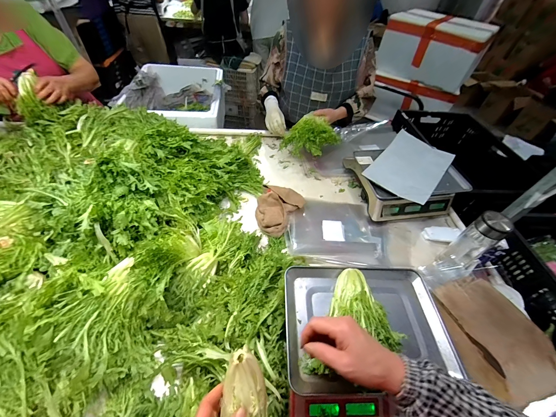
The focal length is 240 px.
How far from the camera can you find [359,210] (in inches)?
33.40

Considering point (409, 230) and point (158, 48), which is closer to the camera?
point (409, 230)

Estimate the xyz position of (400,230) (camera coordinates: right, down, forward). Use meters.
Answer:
(0.404, 0.074, 0.801)

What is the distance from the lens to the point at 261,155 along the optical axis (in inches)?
39.91

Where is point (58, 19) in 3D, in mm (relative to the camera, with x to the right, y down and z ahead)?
(-1077, -928, 1196)

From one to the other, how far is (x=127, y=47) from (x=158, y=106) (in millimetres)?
1265

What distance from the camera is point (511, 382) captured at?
516 millimetres

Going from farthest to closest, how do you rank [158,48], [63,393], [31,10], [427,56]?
[158,48]
[427,56]
[31,10]
[63,393]

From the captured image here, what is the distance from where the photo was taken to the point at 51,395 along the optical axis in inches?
16.84

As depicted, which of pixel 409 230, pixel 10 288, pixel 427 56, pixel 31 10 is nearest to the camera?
pixel 10 288

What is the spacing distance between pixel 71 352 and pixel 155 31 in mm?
2586

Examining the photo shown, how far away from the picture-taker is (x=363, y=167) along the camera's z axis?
819 mm

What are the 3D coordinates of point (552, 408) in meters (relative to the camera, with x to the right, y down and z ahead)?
(0.537, 0.392, 0.476)

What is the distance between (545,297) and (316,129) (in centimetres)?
80.0

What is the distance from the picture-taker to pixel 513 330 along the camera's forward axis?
1.804 feet

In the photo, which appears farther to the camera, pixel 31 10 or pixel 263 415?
pixel 31 10

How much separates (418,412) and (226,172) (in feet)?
2.32

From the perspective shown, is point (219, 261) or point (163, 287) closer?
point (163, 287)

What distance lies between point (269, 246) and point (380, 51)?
1.98 metres

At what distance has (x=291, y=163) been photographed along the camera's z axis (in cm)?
98.8

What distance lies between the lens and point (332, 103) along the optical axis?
98.8 cm

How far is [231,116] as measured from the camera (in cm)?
250.5

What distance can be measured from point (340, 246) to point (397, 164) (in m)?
0.38
